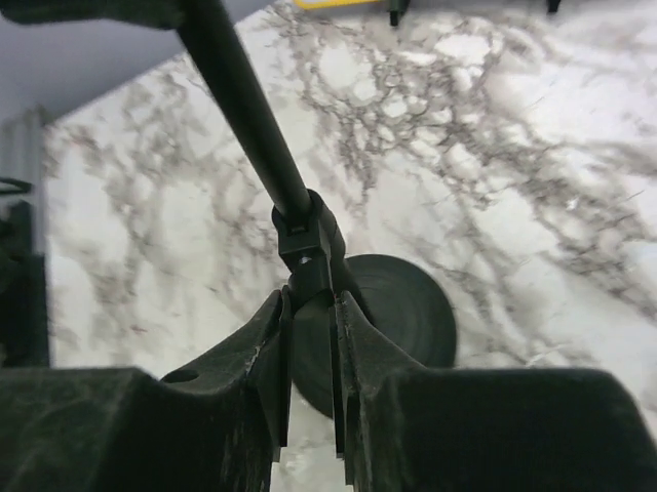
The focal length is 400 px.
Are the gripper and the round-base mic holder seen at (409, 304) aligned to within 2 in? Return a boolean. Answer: False
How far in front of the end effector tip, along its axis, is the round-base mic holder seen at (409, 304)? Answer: Approximately 6.1 cm.
